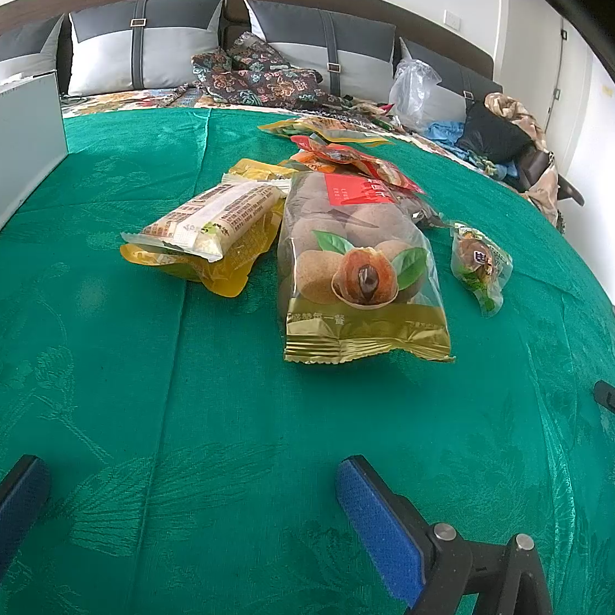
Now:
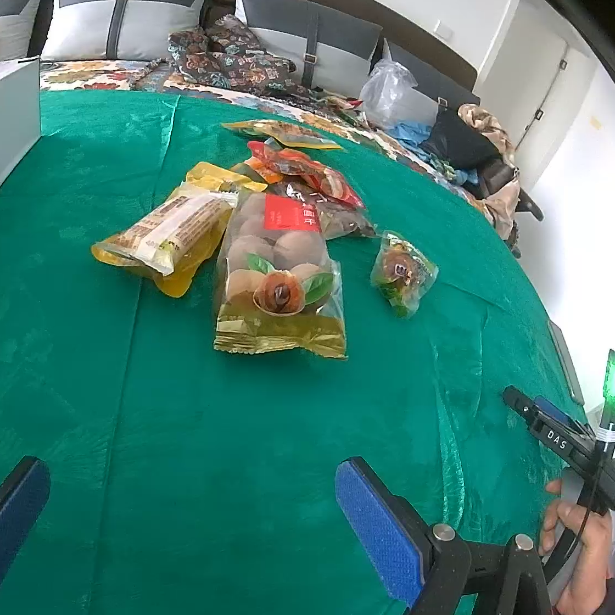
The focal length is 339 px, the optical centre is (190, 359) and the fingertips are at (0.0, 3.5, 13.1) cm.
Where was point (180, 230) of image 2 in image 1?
[227, 213]
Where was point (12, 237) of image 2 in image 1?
[34, 248]
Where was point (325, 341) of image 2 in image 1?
[426, 340]
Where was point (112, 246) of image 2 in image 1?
[142, 237]
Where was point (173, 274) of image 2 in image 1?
[223, 266]
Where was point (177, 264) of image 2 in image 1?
[227, 254]
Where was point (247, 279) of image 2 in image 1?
[321, 261]
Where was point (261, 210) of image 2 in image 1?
[321, 187]
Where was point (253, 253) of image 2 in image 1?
[324, 230]
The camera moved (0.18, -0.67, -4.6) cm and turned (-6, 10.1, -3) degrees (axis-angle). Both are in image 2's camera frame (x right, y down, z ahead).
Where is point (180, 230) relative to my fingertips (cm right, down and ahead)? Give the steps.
Same point in image 1: (227, 213)
Lens distortion: small
Without the rotation = (227, 213) rotated by (6, -10.1, 3) degrees = (176, 170)
Shift in y = 170 - 230 = -60 px
Pixels from centre = 170 - 359 = -189 px
Depth = (focal length * move down - pixels from centre * move ahead) / shift = (339 * (-0.67) - (-189) * (-4.6)) / (-60) = (-227.13 - 869.4) / (-60) = -1096.53 / (-60) = 18.3 cm
Right of the camera ~ -0.6 cm
Down from the camera ~ -7.3 cm
From the fingertips = (right, down, depth) - fingertips = (-0.6, -7.3, 18.3) - (0.0, 3.5, 13.1) = (-0.6, -10.8, 5.2) cm
Between the fingers? no
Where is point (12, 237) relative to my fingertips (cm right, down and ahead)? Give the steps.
Same point in image 1: (34, 248)
Lens distortion: too large to triangulate
Depth ~ 21.0 cm
Right of the camera ~ -13.0 cm
Down from the camera ~ -8.9 cm
From the fingertips = (right, down, depth) - fingertips = (-13.0, -8.9, 21.0) - (0.0, 3.5, 13.1) = (-13.0, -12.4, 7.9) cm
Between the fingers? no
